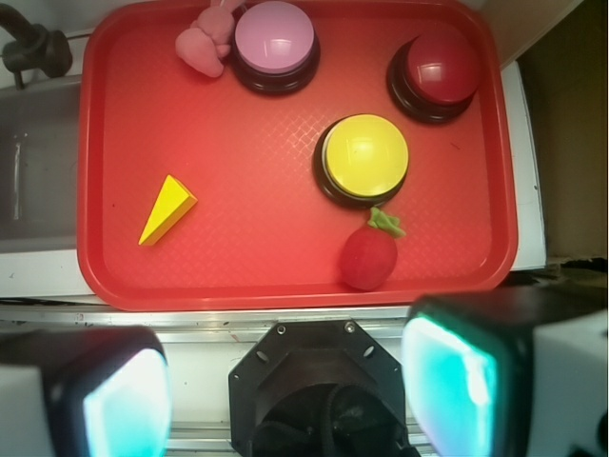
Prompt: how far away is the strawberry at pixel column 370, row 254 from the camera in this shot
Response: 25.6 centimeters

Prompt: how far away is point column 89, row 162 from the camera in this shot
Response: 28.3 centimeters

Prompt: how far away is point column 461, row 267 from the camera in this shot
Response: 29.3 centimeters

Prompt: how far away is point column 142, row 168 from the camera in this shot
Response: 29.4 centimeters

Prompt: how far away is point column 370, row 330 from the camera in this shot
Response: 28.1 centimeters

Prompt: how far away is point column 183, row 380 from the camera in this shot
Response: 27.9 centimeters

